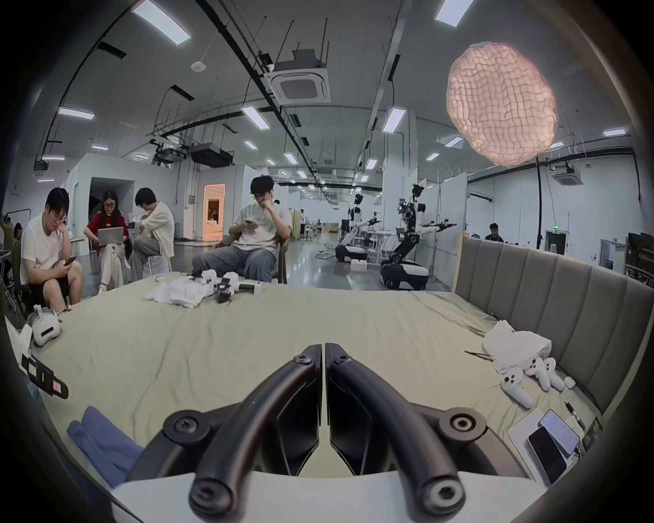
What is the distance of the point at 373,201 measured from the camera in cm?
694.2

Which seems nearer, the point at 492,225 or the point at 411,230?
the point at 411,230

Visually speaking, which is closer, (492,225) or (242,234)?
(242,234)

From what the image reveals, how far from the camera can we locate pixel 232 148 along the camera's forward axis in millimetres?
6220

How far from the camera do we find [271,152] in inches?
277.40

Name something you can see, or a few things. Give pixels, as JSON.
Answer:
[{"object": "shirt", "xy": [102, 446]}, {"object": "grey headboard", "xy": [567, 300]}]

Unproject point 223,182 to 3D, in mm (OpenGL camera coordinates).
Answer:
(-4015, 3069, -6394)

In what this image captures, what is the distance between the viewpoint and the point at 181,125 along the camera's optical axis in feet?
14.138

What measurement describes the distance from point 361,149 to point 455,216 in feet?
17.920

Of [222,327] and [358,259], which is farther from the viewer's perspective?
[358,259]

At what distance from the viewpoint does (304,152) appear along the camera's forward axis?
23.361 feet

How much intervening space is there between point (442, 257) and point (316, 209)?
5.382 meters

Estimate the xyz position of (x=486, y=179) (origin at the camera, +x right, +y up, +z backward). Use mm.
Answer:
(6446, 3360, -5629)

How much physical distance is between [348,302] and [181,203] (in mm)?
7895

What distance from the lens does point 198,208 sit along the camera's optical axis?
6419 mm

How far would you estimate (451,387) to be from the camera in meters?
0.345

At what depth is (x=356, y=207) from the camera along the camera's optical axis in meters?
4.040

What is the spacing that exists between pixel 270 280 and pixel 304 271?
7.283ft
